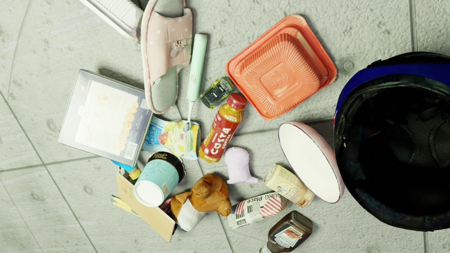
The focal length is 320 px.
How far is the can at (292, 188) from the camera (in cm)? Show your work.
Edge pixels: (267, 171), (312, 200)
True size: about 12.6 cm
Size in the image = sqrt((312 - 267)^2 + (200 - 171)^2) = 54 px
Depth = focal length * true size / size in the image = 320 * 12.6 / 54 = 74.7 cm
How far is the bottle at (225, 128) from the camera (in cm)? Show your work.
Edge pixels: (241, 94), (207, 161)
True size: about 17.3 cm
Size in the image = sqrt((241 - 207)^2 + (161 - 94)^2) = 75 px
Depth = focal length * true size / size in the image = 320 * 17.3 / 75 = 73.8 cm
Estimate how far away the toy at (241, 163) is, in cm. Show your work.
Edge pixels: (237, 146), (237, 183)
True size: about 8.8 cm
Size in the image = 183 - 146 = 37 px
Depth = focal length * true size / size in the image = 320 * 8.8 / 37 = 76.1 cm
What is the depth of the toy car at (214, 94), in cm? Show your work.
Edge pixels: (204, 104), (231, 79)
True size: about 8.0 cm
Size in the image = sqrt((231 - 204)^2 + (104 - 79)^2) = 37 px
Depth = focal length * true size / size in the image = 320 * 8.0 / 37 = 69.2 cm
